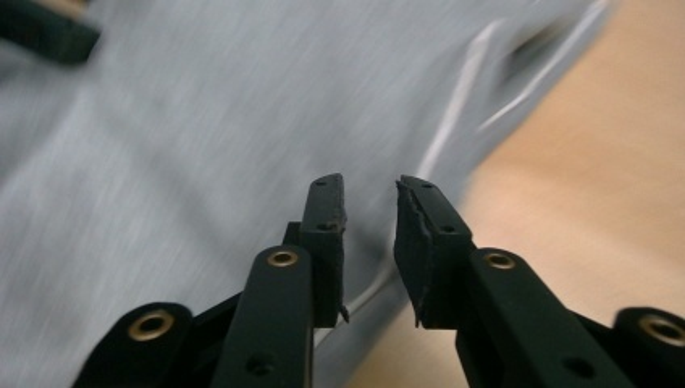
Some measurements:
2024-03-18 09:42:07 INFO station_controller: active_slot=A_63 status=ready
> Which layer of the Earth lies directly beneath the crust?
The mantle
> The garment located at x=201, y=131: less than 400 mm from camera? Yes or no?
yes
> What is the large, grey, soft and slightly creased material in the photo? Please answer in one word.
Fabric
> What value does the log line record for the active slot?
A_63
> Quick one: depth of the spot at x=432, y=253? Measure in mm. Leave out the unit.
75
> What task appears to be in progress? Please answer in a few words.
Handling or folding cloth
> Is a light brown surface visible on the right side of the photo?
Yes, a light brown surface is visible on the right side.
